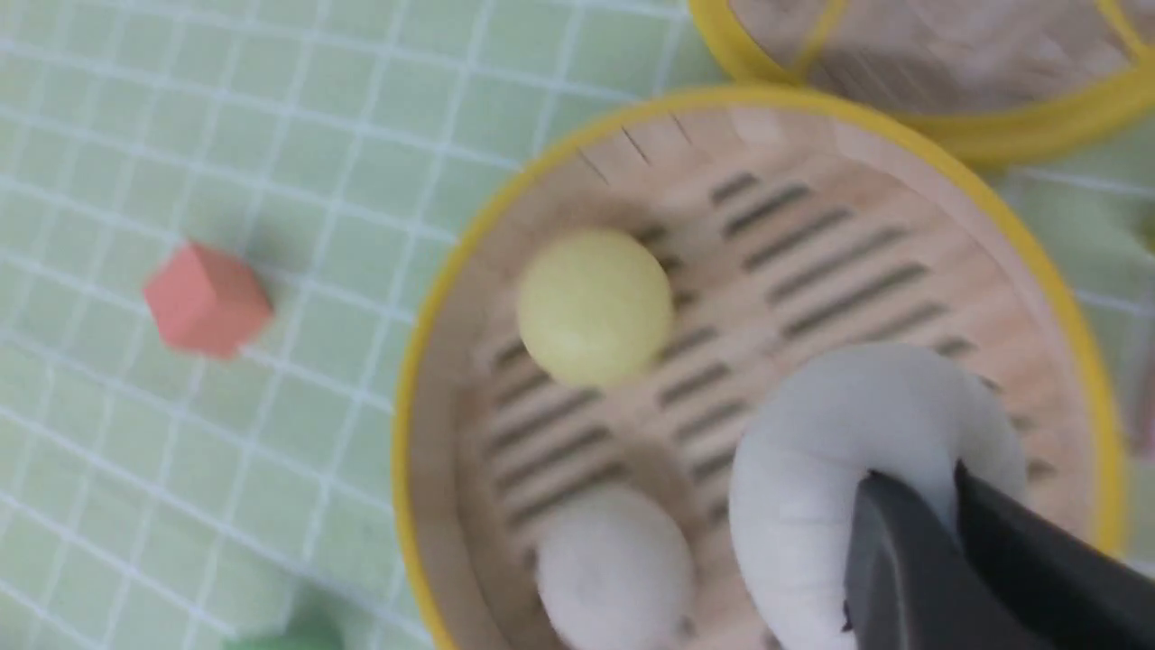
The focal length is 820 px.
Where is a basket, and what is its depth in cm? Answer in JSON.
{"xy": [771, 186], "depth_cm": 27.9}
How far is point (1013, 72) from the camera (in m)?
0.277
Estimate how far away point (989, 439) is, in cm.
11.4
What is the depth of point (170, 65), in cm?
46.9
